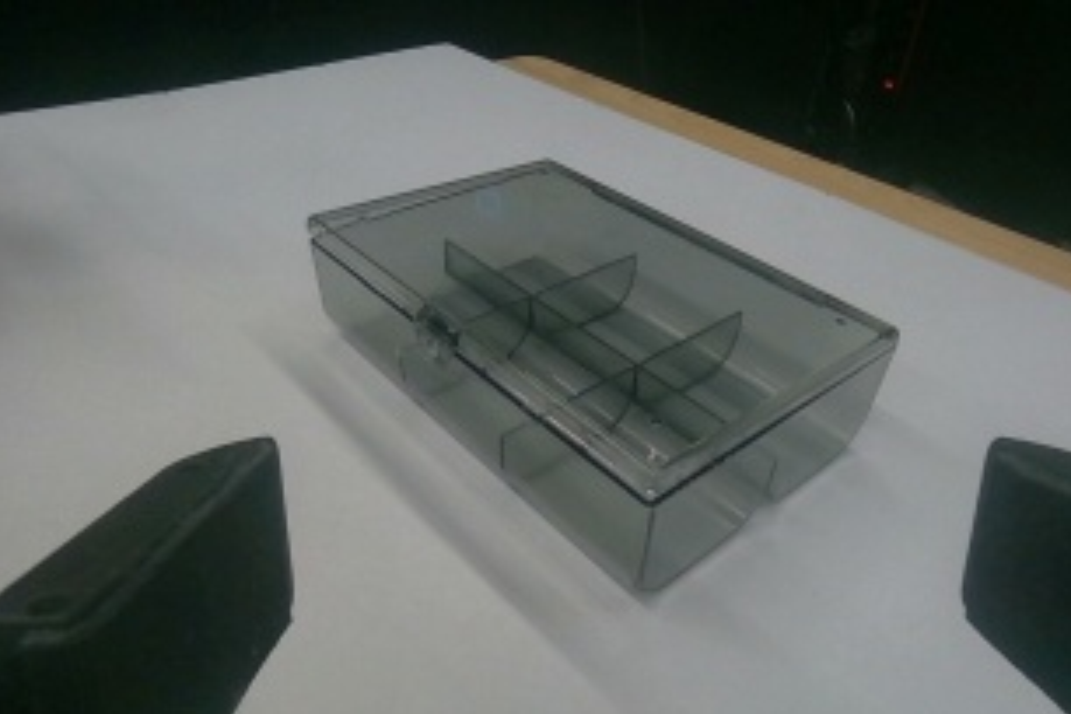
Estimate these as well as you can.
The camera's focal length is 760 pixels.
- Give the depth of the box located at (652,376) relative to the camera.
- 277 millimetres.
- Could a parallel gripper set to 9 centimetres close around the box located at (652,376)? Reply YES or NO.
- NO
